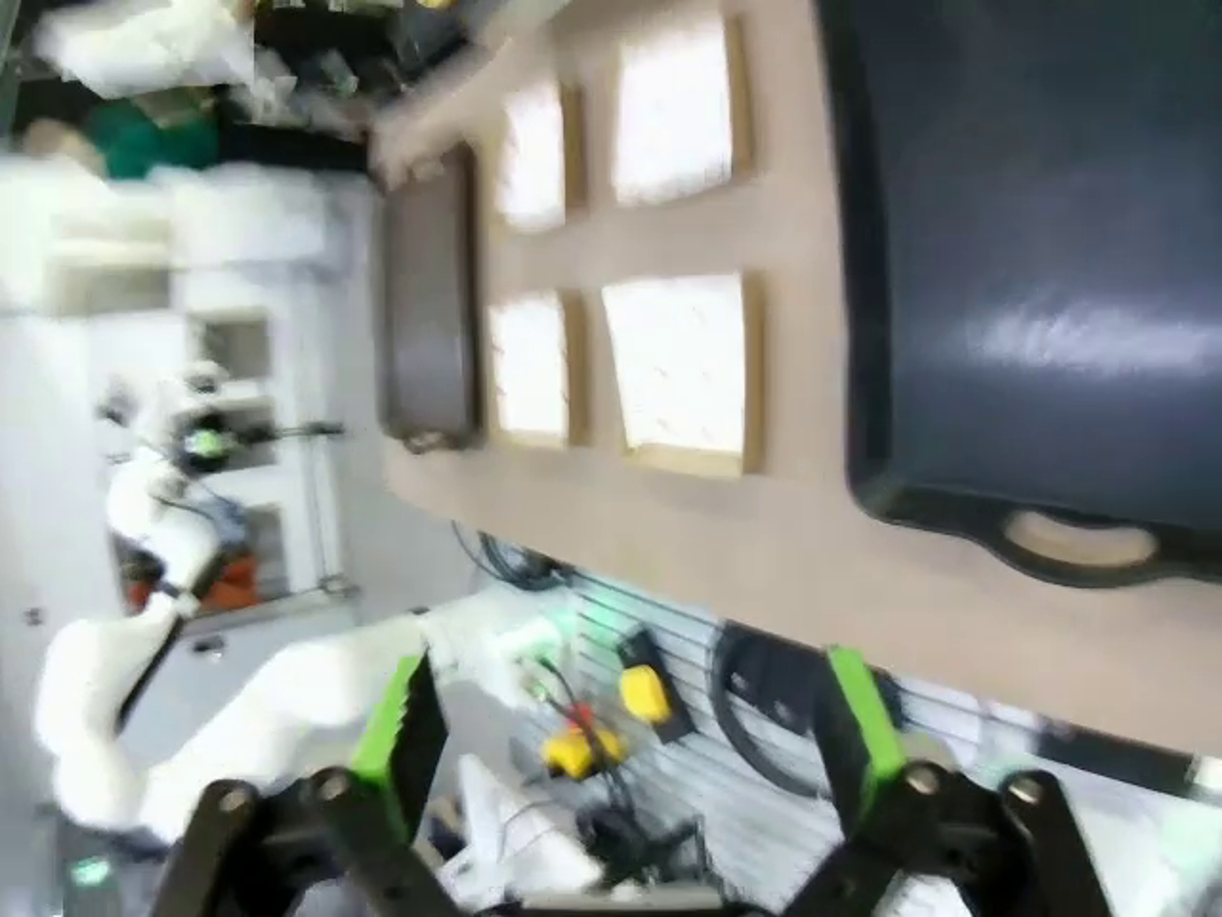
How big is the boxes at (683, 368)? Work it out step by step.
Actual span ≈ 14.2 cm
Endpoints: (683, 277), (683, 470)
Span in pixels = 470 − 277 = 193 px
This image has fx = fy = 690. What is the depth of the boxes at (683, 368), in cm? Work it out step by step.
Distance from the camera = focal length × actual span / span in pixels = 690 × 14.2 / 193 = 50.8 cm
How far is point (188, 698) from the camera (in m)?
3.42
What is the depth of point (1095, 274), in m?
0.28
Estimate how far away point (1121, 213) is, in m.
0.26
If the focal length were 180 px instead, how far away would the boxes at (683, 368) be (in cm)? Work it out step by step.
Distance from the camera = focal length × actual span / span in pixels = 180 × 14.2 / 193 = 13.2 cm
